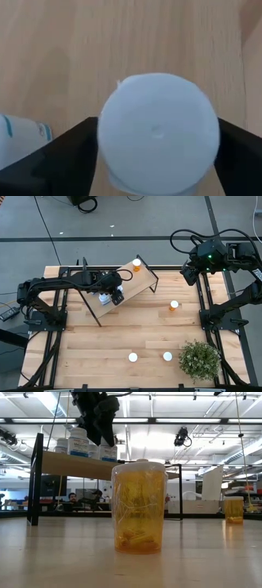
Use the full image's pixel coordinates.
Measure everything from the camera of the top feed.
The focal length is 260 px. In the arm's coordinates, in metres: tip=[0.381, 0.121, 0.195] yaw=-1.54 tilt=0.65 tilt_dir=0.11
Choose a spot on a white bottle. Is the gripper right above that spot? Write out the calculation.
White bottle: at (159, 138)
Going straight down, the gripper lands at: (157, 131)
Offset right in the picture ≈ 0.000 m
Offset up in the picture ≈ -0.006 m
Picture right, in the arm's axes = (cos(yaw), sin(yaw)) = (cos(-1.54), sin(-1.54)) = (0.031, -1.000)
Picture up, in the arm's axes = (-sin(yaw), cos(yaw)) = (1.000, 0.031)
Move = offset right × picture right + offset up × picture up = 0.000 × (0.031, -1.000) + (-0.006) × (1.000, 0.031) = (-0.006, 0.000) m
Goal = tip + move = (0.381, 0.121) + (-0.006, 0.000) = (0.375, 0.121) m
Length of the move = √((-0.006)² + 0.000²) = 0.006 m
Lined up (within 0.02 m)? 0.006 < 0.02, so yes
